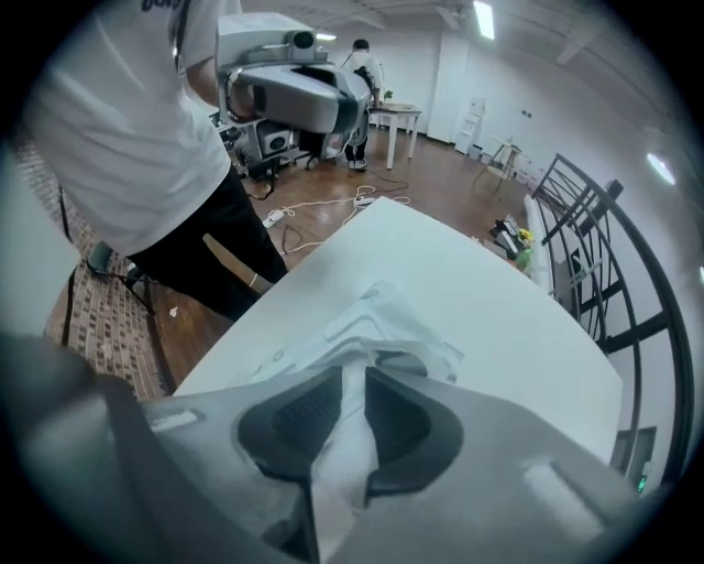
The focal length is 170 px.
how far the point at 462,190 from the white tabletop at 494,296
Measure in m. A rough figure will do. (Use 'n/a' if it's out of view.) about 2.4m
